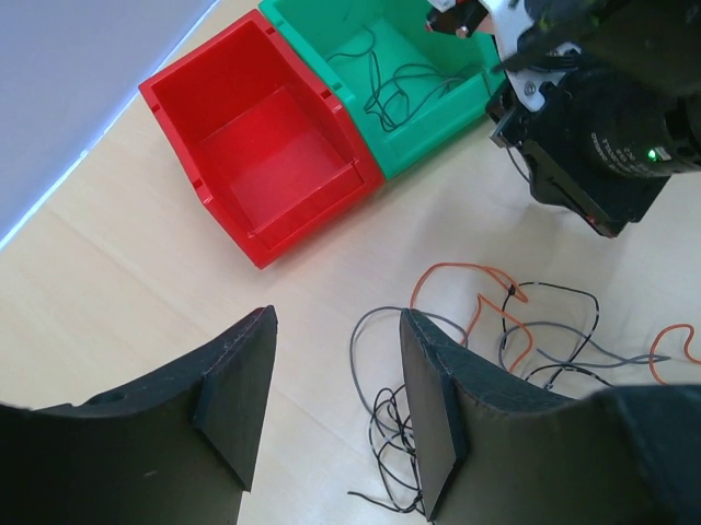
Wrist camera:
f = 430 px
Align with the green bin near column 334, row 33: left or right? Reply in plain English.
It's left for the green bin.
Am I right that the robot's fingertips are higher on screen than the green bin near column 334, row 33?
No.
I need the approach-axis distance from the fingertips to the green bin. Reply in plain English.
Around 35.2 cm forward.
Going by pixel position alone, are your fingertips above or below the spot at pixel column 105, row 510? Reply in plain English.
In the camera image, the fingertips are above the spot at pixel column 105, row 510.
